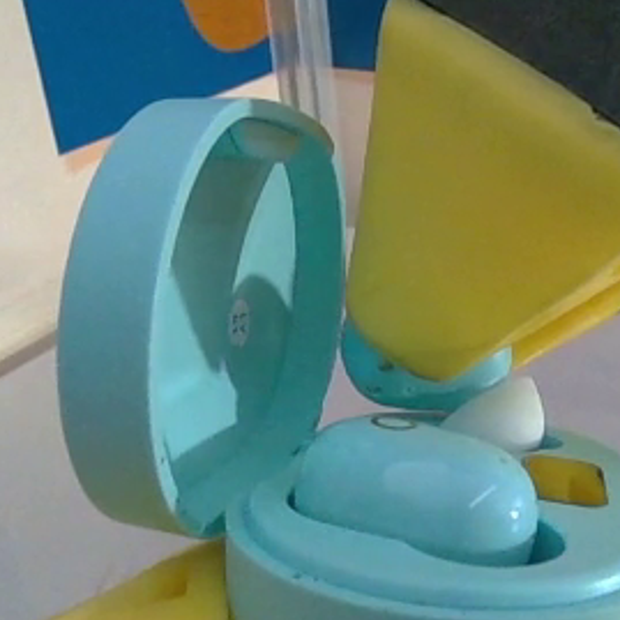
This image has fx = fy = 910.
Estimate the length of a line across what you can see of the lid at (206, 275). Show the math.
Physical size ≈ 3.6 cm
Endpoints: (166, 528), (234, 100)
Size in the image = sqrt((234 - 166)^2 + (528 - 100)^2) = 433 px
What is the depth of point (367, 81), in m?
0.862
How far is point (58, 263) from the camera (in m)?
0.688
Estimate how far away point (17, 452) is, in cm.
55.4
